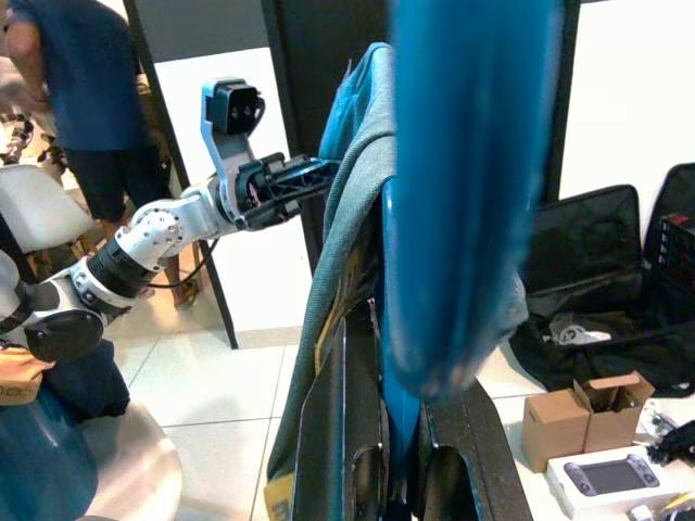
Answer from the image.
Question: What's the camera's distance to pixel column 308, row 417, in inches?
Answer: Roughly 2.7 inches from the viewpoint.

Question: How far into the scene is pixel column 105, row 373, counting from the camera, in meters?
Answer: Its depth is about 0.692 meters.

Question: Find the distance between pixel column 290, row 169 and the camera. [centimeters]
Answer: 37.8 centimeters.

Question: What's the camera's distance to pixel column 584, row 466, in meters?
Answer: 0.964 meters, roughly.

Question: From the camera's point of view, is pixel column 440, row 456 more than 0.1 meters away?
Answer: Nope

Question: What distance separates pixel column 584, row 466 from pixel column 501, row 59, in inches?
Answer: Looks like 45.9 inches.

